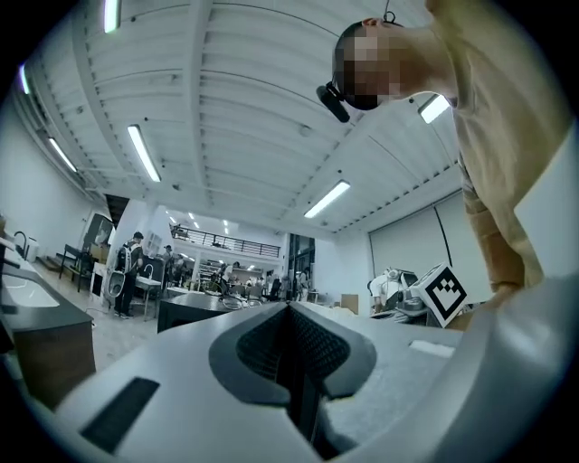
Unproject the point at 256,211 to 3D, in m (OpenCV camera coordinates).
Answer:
(-0.874, -0.565, 3.518)

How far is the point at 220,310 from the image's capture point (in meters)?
0.293

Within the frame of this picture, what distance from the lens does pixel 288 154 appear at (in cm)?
191.5

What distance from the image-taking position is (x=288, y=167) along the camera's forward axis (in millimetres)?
2171

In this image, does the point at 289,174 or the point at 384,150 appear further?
the point at 289,174

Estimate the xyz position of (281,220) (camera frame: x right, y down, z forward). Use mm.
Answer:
(-222, -352, 3884)

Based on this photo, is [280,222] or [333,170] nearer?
[333,170]

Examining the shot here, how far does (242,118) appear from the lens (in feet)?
4.567

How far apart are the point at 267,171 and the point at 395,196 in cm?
277.2

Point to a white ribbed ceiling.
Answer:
(225, 108)

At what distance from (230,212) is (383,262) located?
4181 millimetres

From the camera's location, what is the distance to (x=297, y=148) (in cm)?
181.9

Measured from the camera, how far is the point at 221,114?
130.6cm

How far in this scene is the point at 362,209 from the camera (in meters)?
3.116

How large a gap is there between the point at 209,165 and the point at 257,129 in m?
1.154

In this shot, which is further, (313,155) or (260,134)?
(313,155)

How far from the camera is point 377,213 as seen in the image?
3.064m

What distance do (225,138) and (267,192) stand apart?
4.406 ft
